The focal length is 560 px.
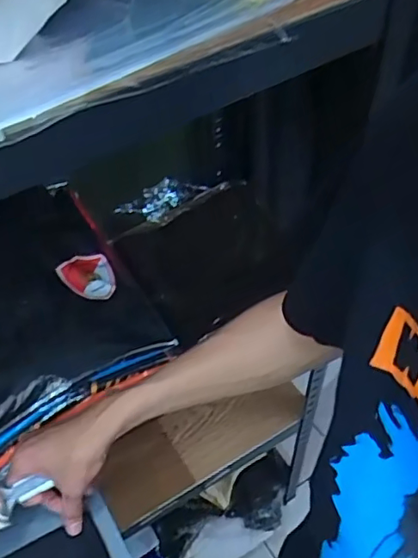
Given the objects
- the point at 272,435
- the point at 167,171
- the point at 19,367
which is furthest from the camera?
the point at 272,435

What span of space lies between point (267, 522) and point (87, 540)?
902 mm

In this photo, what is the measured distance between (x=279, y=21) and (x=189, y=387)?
336mm

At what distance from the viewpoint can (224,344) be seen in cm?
55.6

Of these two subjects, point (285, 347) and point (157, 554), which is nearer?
point (285, 347)

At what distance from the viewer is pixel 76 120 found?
0.37 m

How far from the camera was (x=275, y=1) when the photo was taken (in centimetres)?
44.8

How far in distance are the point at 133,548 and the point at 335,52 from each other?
3.893 ft

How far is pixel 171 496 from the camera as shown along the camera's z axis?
1067 mm

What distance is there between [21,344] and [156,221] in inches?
15.37

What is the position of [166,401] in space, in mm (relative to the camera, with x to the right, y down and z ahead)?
(-43, 121, 554)

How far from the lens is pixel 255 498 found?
1.46 metres

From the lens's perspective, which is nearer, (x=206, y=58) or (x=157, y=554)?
(x=206, y=58)

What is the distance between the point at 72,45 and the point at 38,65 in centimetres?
3.3

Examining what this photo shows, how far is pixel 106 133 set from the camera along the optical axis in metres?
0.40

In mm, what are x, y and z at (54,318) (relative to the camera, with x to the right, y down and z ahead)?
(-196, 50, 694)

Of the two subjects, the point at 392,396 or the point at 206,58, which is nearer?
the point at 392,396

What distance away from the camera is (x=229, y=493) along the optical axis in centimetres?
142.9

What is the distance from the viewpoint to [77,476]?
548mm

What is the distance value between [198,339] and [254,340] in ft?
0.69

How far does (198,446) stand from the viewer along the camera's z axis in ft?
3.63

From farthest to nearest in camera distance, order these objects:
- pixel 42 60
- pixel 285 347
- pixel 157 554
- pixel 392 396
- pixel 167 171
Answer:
pixel 157 554
pixel 167 171
pixel 285 347
pixel 42 60
pixel 392 396

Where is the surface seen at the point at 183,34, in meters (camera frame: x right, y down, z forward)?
(-0.020, -0.188, 0.426)
